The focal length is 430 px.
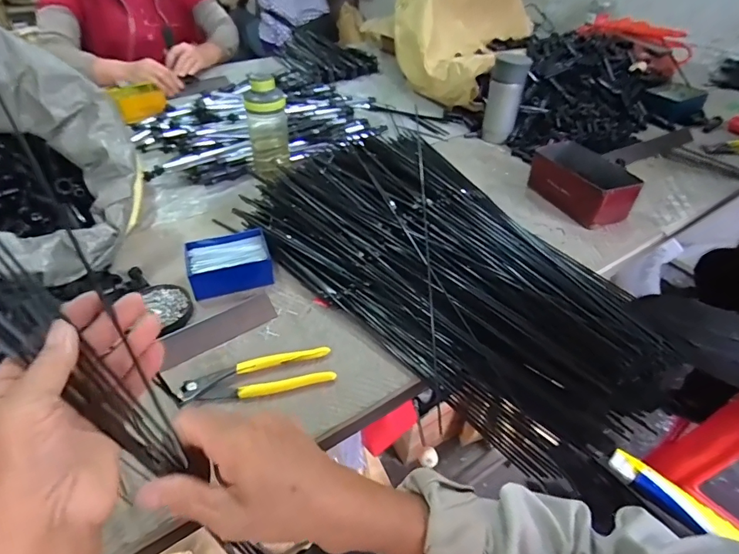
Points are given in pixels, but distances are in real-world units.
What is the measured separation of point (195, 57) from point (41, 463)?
1364mm

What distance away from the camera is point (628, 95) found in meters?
1.21

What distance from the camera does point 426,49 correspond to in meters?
1.21

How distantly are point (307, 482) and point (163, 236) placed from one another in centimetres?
57.1

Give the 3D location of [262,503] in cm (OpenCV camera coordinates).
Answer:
(-6.0, 12.6, 24.0)

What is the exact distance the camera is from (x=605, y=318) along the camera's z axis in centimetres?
44.8

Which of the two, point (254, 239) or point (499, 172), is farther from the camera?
point (499, 172)

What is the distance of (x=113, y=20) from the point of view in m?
1.34

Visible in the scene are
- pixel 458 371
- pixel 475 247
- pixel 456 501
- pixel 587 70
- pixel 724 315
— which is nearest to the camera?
pixel 456 501

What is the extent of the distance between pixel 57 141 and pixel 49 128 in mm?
25

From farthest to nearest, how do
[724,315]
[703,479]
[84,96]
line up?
[703,479], [724,315], [84,96]

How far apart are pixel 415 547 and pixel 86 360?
0.23 m

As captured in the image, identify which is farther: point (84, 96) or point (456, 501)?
point (84, 96)

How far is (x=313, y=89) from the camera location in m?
1.05

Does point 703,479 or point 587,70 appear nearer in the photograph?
point 703,479

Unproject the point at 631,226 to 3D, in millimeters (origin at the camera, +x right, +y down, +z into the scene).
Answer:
(450, -86, 743)

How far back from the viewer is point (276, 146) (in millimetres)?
802

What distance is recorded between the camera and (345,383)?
1.610 feet

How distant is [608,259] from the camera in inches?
27.21

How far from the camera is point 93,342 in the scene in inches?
10.23

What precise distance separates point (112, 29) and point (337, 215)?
4.108 ft

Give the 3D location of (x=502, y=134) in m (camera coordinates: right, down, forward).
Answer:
(0.315, -0.339, 1.025)

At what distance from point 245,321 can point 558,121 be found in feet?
2.86
